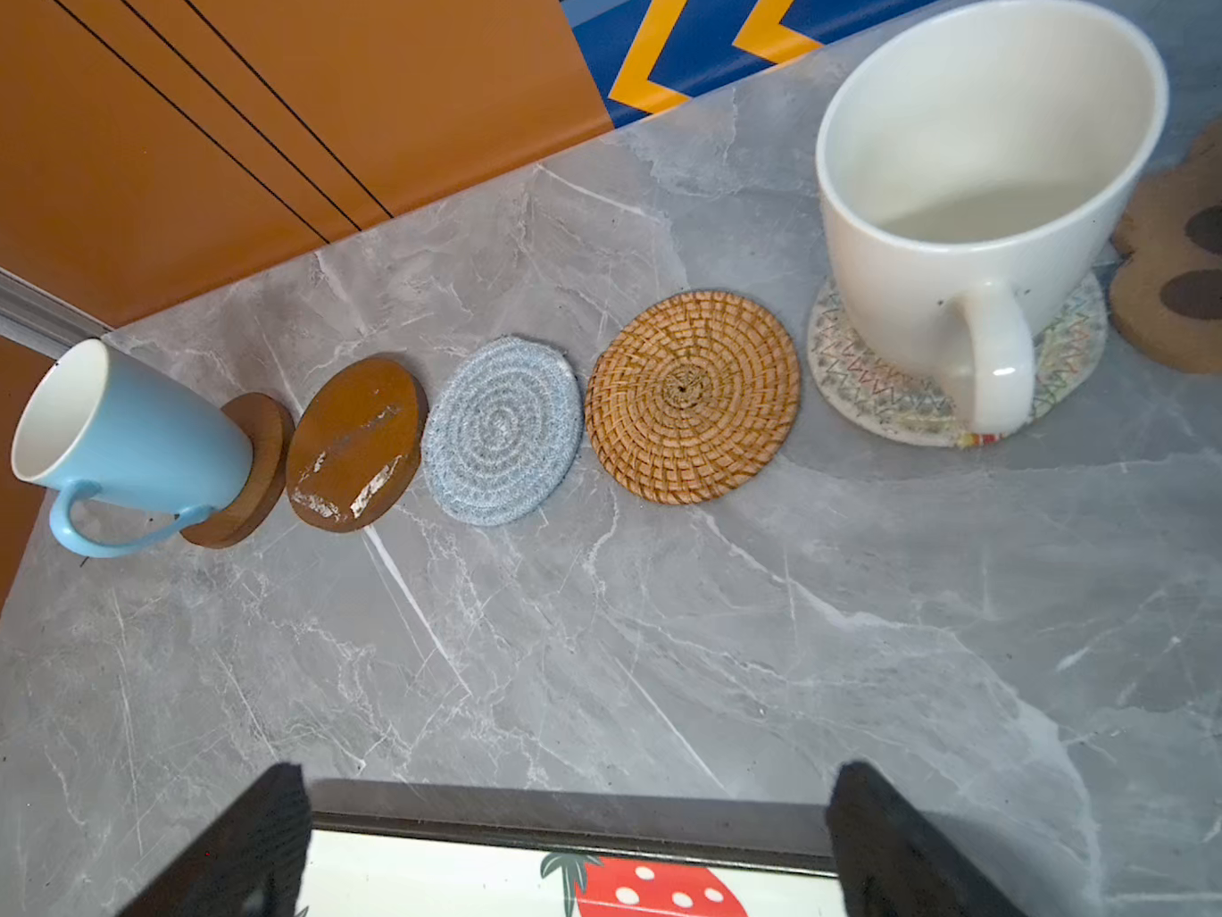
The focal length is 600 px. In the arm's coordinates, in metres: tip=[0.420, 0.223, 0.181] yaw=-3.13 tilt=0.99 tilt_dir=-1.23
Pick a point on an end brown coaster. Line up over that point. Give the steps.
End brown coaster: at (1189, 317)
Going straight down, the gripper lands at: (767, 770)
Offset right in the image ≈ 0.170 m
Offset up in the image ≈ 0.136 m
Image right, in the arm's axes = (cos(yaw), sin(yaw)) = (cos(-3.13), sin(-3.13)) = (-1.000, -0.012)
Image up, in the arm's axes = (-sin(yaw), cos(yaw)) = (0.012, -1.000)
Move = offset right * image right + offset up * image up = 0.170 * (-1.000, -0.012) + 0.136 * (0.012, -1.000) = (-0.168, -0.138) m
New position = tip + move = (0.420, 0.223) + (-0.168, -0.138) = (0.252, 0.085) m
Length of the move = sqrt((-0.168)^2 + (-0.138)^2) = 0.217 m
Lined up to begin with (within 0.02 m)? 0.217 >= 0.02, so no
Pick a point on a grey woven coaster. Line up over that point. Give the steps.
Grey woven coaster: at (504, 429)
Going straight down, the gripper lands at: (767, 770)
Offset right in the image ≈ -0.120 m
Offset up in the image ≈ 0.161 m
Image right, in the arm's axes = (cos(yaw), sin(yaw)) = (cos(-3.13), sin(-3.13)) = (-1.000, -0.012)
Image up, in the arm's axes = (-sin(yaw), cos(yaw)) = (0.012, -1.000)
Move = offset right * image right + offset up * image up = -0.120 * (-1.000, -0.012) + 0.161 * (0.012, -1.000) = (0.122, -0.160) m
New position = tip + move = (0.420, 0.223) + (0.122, -0.160) = (0.542, 0.063) m
Length of the move = sqrt(0.122^2 + (-0.160)^2) = 0.201 m
Lined up to begin with (within 0.02 m)? 0.201 >= 0.02, so no
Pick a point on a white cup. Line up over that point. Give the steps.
White cup: at (993, 127)
Going straight down, the gripper lands at: (767, 770)
Offset right in the image ≈ 0.113 m
Offset up in the image ≈ 0.181 m
Image right, in the arm's axes = (cos(yaw), sin(yaw)) = (cos(-3.13), sin(-3.13)) = (-1.000, -0.012)
Image up, in the arm's axes = (-sin(yaw), cos(yaw)) = (0.012, -1.000)
Move = offset right * image right + offset up * image up = 0.113 * (-1.000, -0.012) + 0.181 * (0.012, -1.000) = (-0.111, -0.182) m
New position = tip + move = (0.420, 0.223) + (-0.111, -0.182) = (0.309, 0.041) m
Length of the move = sqrt((-0.111)^2 + (-0.182)^2) = 0.213 m
Lined up to begin with (within 0.02 m)? 0.213 >= 0.02, so no
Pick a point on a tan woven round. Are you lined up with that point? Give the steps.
Tan woven round: at (695, 384)
Going straight down, the gripper lands at: (767, 770)
Offset right in the image ≈ -0.010 m
Offset up in the image ≈ 0.160 m
Image right, in the arm's axes = (cos(yaw), sin(yaw)) = (cos(-3.13), sin(-3.13)) = (-1.000, -0.012)
Image up, in the arm's axes = (-sin(yaw), cos(yaw)) = (0.012, -1.000)
Move = offset right * image right + offset up * image up = -0.010 * (-1.000, -0.012) + 0.160 * (0.012, -1.000) = (0.012, -0.160) m
New position = tip + move = (0.420, 0.223) + (0.012, -0.160) = (0.432, 0.063) m
Length of the move = sqrt(0.012^2 + (-0.160)^2) = 0.160 m
Lined up (within 0.02 m)? 0.160 >= 0.02, so no
